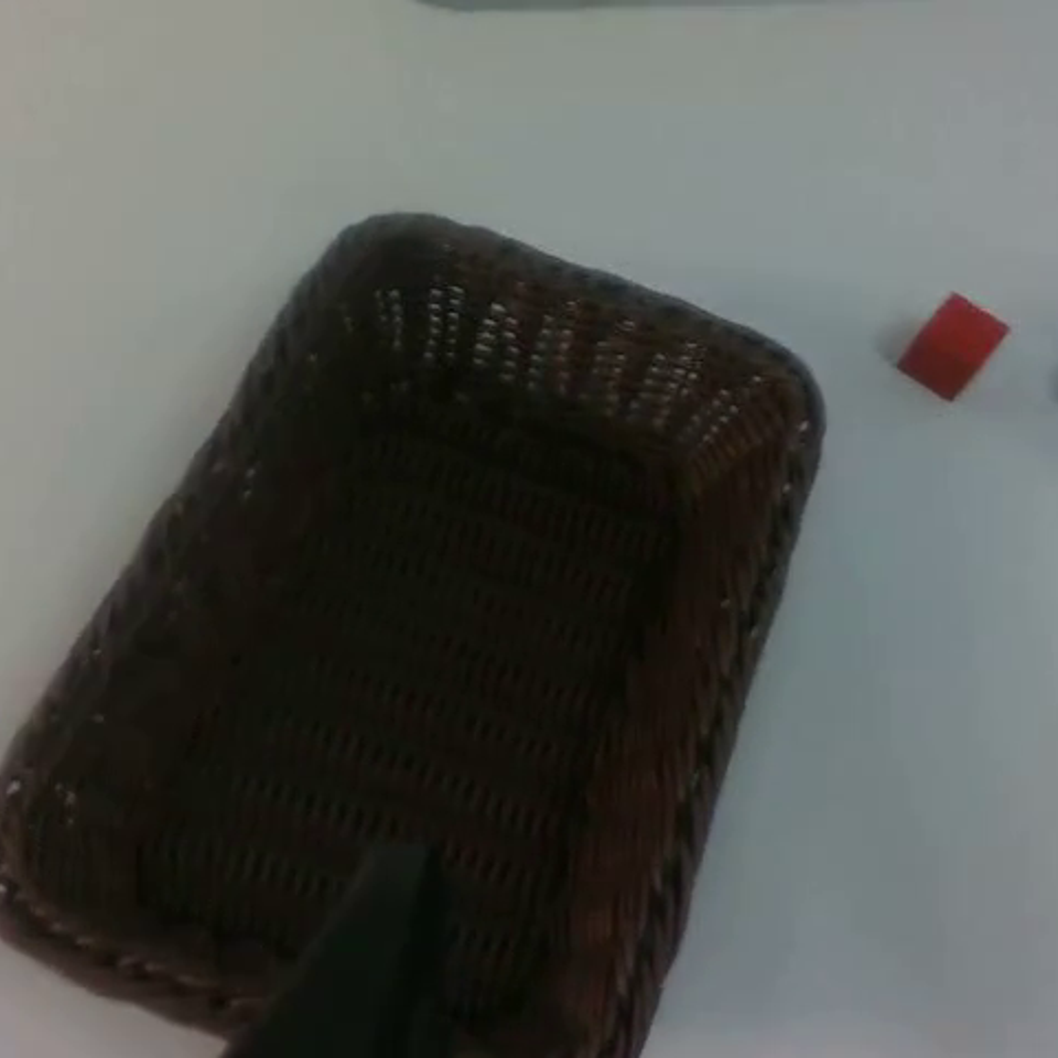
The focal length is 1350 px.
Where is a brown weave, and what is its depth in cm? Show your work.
Position in the image: (446, 600)
Endpoints: (302, 948), (550, 257)
Apparent size = √((550 - 302)² + (948 - 257)²) = 734 px
True size ≈ 26.0 cm
Distance = focal length · true size / apparent size = 1350 · 26.0 / 734 = 47.8 cm
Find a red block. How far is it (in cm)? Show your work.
Position in the image: (955, 342)
Endpoints: (926, 325), (979, 368)
Apparent size = √((979 - 926)² + (368 - 325)²) = 68 px
True size ≈ 2.8 cm
Distance = focal length · true size / apparent size = 1350 · 2.8 / 68 = 55.6 cm
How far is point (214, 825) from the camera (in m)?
0.437
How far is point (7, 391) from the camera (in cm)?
51.2
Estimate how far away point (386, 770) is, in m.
0.454
